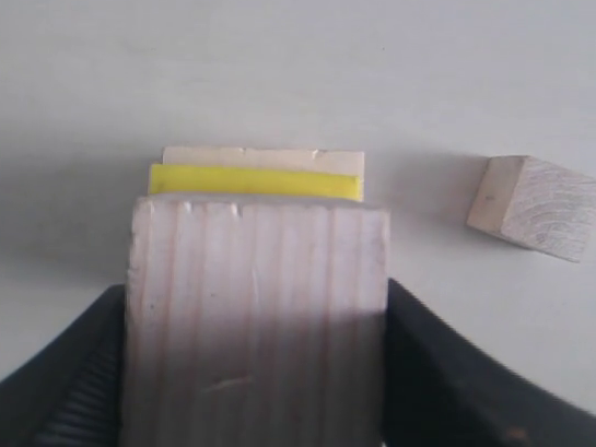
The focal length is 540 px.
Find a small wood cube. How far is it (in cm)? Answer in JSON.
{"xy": [534, 203], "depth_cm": 24.8}
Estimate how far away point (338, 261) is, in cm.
9.8
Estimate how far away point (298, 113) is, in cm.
29.5
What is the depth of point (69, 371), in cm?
7.9
